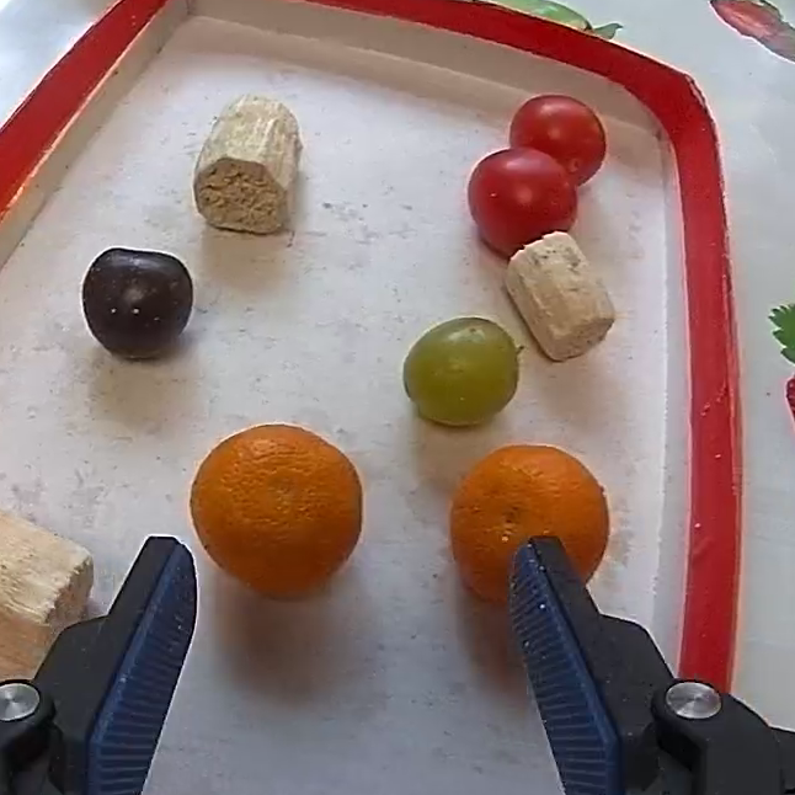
If this photo were mirrored by mistake, on which side of the dark plum would the green fruit at pixel 460,371 appear, right or left?
A: left B: right
-> A
If I tell a helper to swap the dark plum with the green fruit at pixel 460,371, in which direction would they carry the dark plum across the image, right or left?
A: left B: right
-> B
